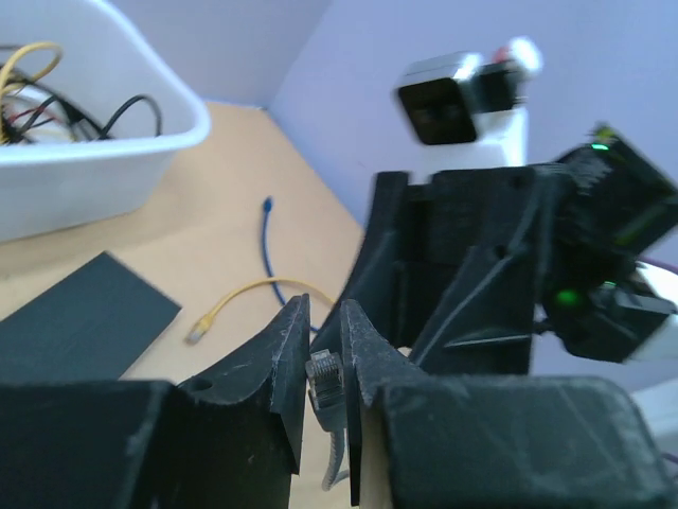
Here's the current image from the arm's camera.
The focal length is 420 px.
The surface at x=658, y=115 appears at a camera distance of 59 cm.
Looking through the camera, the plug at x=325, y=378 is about 13 cm away.
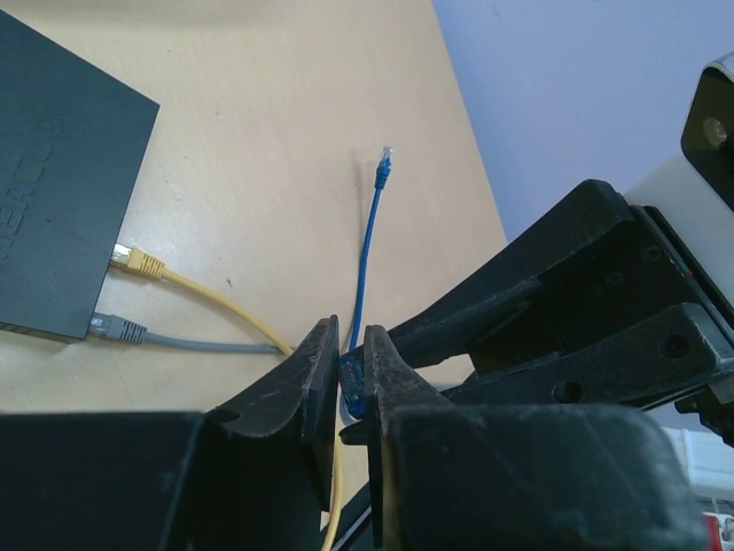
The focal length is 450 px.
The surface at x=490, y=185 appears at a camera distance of 74 cm.
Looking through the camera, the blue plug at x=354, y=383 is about 16 cm away.
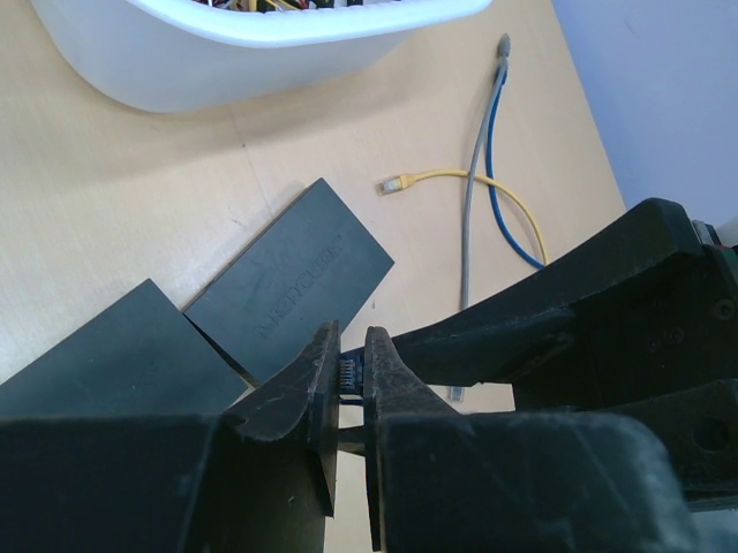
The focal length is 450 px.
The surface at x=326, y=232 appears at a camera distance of 37 cm.
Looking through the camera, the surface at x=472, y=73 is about 55 cm away.
